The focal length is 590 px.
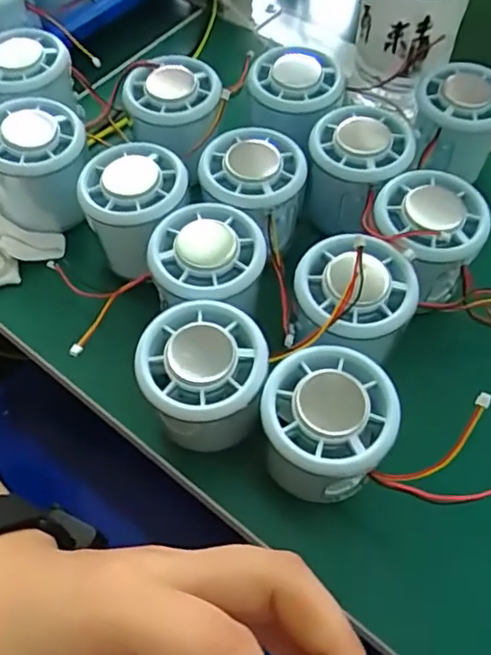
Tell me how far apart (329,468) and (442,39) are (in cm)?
25.0

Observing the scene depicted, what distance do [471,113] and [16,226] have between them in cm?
27.2

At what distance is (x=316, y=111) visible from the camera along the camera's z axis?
1.109ft

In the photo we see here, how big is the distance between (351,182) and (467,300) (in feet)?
0.281

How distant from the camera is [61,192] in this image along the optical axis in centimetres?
34.5

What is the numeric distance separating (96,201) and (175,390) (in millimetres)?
116

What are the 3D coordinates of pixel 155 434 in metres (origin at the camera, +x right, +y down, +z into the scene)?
(-0.045, 0.053, 0.295)

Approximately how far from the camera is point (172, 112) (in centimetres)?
33.3

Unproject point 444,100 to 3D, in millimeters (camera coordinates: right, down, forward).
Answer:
(113, -129, 335)

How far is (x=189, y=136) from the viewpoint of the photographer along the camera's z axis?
0.340 metres

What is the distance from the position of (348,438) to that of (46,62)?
0.974 feet

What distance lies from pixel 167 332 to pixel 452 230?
145mm

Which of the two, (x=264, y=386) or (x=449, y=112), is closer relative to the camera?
(x=264, y=386)

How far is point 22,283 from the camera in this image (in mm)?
348

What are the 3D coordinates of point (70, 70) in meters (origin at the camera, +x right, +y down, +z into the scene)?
(-0.110, -0.161, 0.373)

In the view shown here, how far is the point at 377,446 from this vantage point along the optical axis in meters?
0.236

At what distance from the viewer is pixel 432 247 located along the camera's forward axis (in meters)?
0.285

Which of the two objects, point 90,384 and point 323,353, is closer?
point 323,353

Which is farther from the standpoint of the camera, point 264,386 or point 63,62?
point 63,62

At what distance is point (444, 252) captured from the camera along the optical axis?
282 millimetres

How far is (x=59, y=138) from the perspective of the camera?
1.078 ft

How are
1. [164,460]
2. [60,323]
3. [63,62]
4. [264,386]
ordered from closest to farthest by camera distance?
[264,386] < [164,460] < [60,323] < [63,62]

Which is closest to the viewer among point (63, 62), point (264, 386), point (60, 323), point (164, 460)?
point (264, 386)
